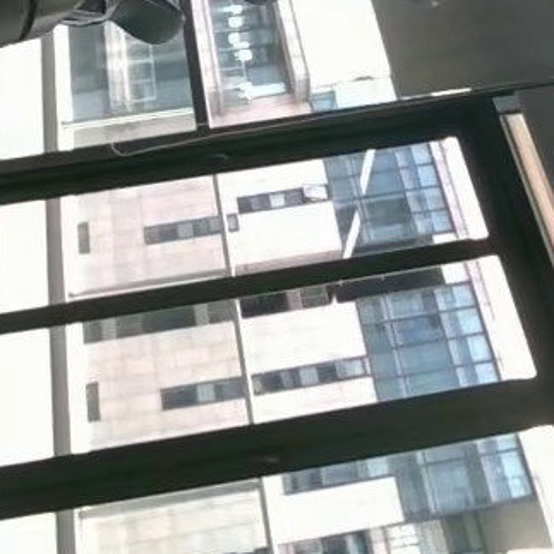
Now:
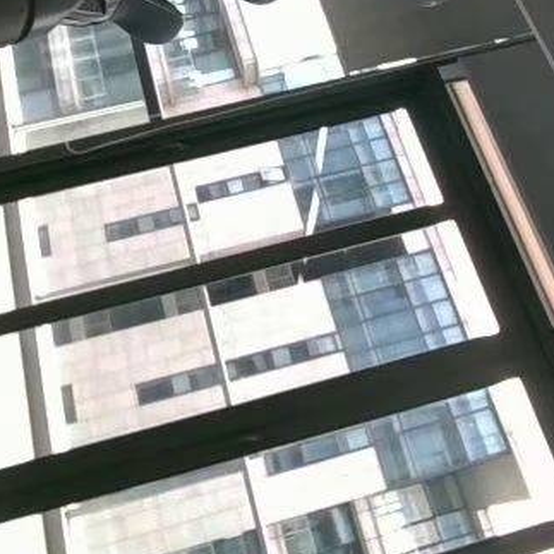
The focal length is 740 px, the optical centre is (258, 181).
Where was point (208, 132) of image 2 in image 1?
[253, 145]
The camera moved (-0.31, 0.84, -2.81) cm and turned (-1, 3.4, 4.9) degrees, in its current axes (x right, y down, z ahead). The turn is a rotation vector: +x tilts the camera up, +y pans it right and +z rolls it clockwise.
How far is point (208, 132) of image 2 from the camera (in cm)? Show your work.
Match in image 1: (253, 145)
Lens distortion: small
Corrected for the turn = (253, 145) rotated by (1, -3.4, -4.9) degrees = (205, 134)
Parallax in x = 205 - 208 = -3 px, too small to triangulate
Estimated depth ≈ 291.7 cm
